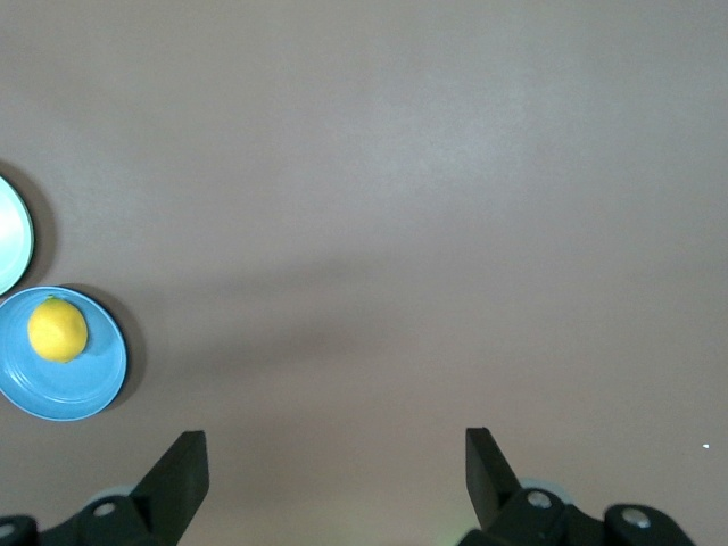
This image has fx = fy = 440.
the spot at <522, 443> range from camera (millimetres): 648
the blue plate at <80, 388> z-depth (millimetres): 642
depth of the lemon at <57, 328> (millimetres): 579
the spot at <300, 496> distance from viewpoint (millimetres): 671
